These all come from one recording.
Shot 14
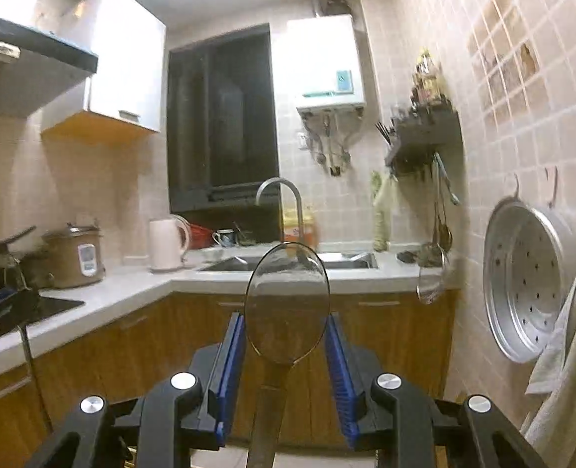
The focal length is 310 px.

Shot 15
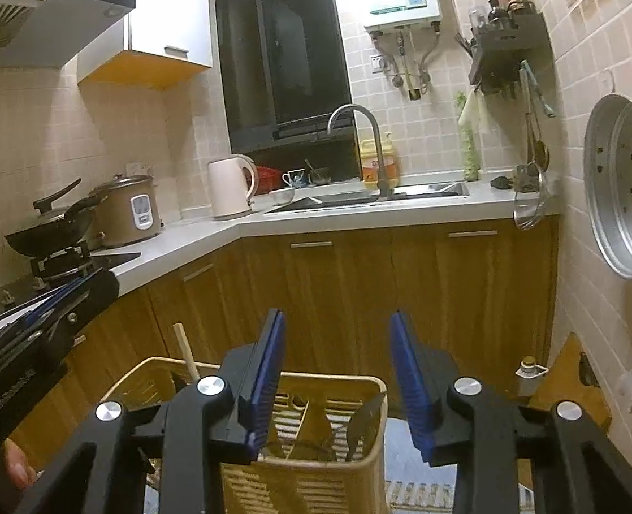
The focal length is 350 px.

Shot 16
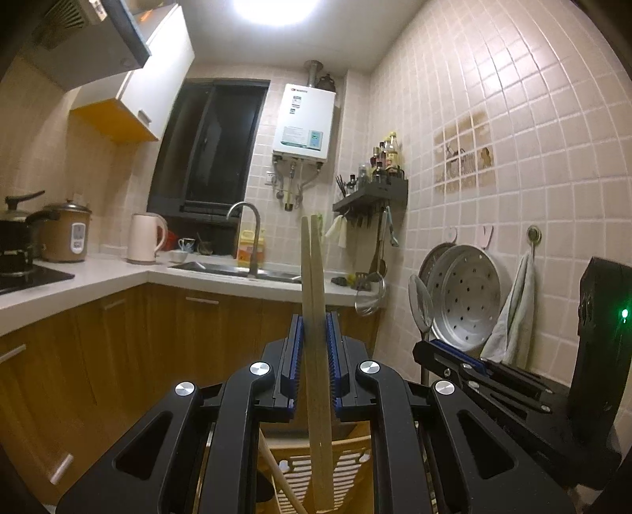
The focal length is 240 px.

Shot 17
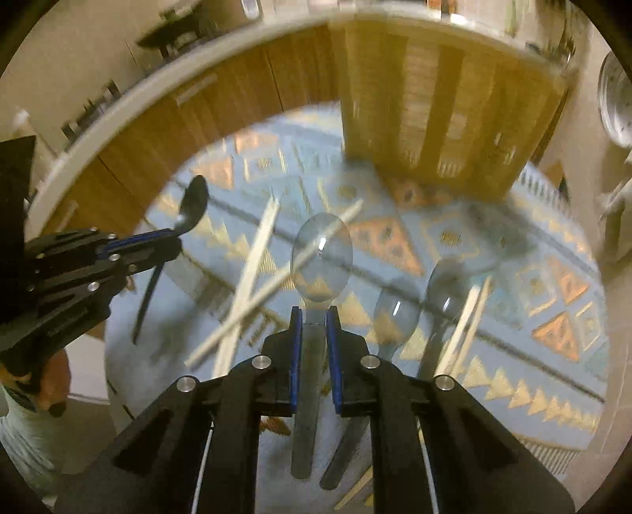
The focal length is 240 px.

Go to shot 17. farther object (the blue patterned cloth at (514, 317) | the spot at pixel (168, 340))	the spot at pixel (168, 340)
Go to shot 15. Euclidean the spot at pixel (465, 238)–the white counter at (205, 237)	0.782 metres
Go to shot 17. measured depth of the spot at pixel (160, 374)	0.167 metres
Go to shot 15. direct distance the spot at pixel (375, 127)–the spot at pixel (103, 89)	1.214 metres
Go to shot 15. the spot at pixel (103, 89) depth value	1.190 metres
